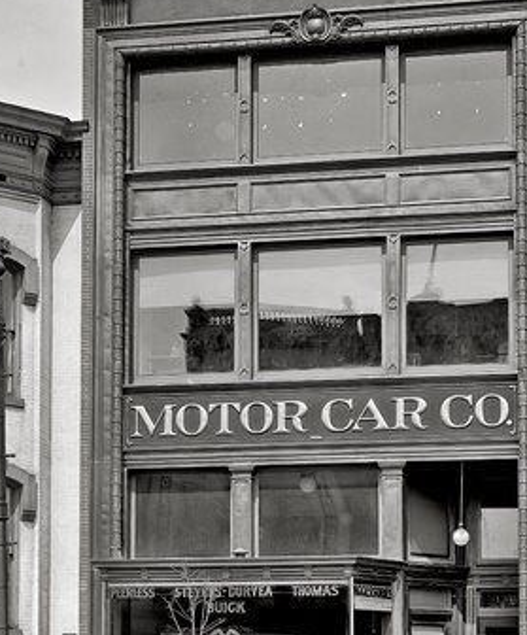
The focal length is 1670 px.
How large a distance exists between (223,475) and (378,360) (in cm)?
325

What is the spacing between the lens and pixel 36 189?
29.1m

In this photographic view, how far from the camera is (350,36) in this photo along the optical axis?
28.2 metres

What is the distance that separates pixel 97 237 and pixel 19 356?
2.42 metres

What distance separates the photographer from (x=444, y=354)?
2753 cm

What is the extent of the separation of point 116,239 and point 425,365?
18.8ft

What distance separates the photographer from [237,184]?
1121 inches

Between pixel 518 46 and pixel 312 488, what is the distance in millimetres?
8031

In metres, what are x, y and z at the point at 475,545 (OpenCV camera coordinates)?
(3.61, 3.88, 28.35)

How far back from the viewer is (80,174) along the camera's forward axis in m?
29.5

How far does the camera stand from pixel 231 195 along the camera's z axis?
28.6 metres

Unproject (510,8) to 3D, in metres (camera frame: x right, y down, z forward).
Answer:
(4.07, -5.07, 27.68)

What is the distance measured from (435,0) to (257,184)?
423 centimetres

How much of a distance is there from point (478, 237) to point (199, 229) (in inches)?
186

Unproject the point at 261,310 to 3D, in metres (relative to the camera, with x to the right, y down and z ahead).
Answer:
(-0.03, -0.11, 28.28)

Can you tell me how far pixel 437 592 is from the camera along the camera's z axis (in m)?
27.9

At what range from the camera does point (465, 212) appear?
2759 cm

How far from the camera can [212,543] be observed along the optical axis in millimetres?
27895
